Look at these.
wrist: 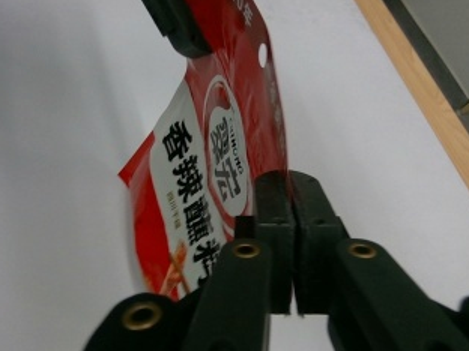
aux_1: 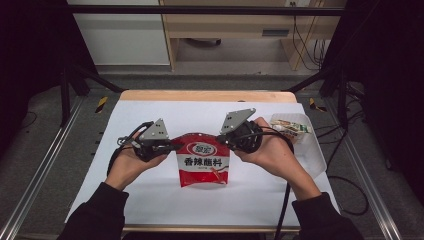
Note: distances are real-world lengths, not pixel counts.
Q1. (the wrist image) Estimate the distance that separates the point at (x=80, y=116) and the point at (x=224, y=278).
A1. about 0.305 metres

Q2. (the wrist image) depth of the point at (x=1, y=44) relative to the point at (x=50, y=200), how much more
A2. about 0.055 metres

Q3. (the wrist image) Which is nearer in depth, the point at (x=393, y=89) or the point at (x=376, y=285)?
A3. the point at (x=376, y=285)

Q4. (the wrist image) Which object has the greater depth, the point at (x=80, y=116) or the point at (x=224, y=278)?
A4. the point at (x=80, y=116)

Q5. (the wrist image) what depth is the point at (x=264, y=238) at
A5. about 0.080 metres

